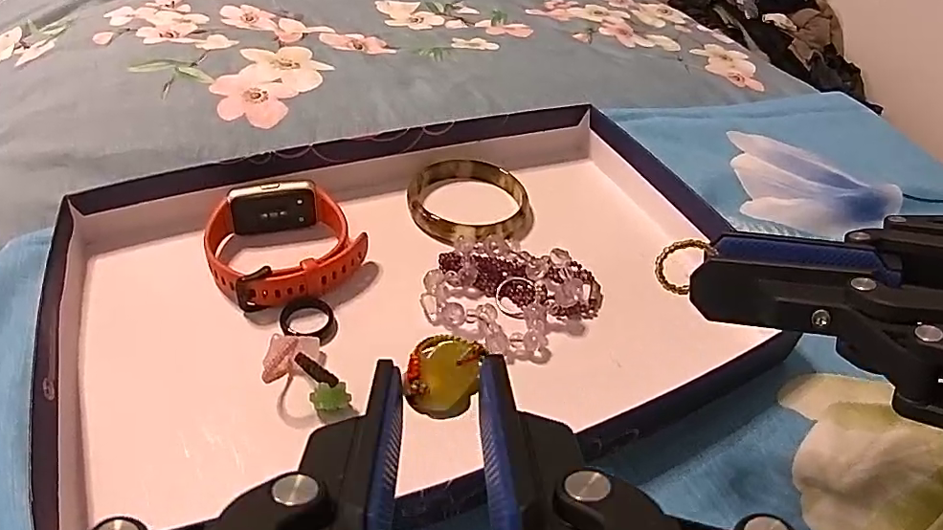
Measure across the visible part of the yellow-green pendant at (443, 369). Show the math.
True span ≈ 1.9 cm
Opposite edges: (430, 415), (453, 336)
Apparent span = √((453 − 430)² + (415 − 336)²) = 82 px
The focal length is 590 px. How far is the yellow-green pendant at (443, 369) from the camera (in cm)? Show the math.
Depth = focal length × true span / apparent span = 590 × 1.9 / 82 = 13.7 cm
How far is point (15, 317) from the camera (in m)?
0.220
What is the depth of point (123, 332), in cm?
22.5
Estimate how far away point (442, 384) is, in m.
0.125
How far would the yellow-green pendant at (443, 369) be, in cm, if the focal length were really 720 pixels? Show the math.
Depth = focal length × true span / apparent span = 720 × 1.9 / 82 = 16.7 cm
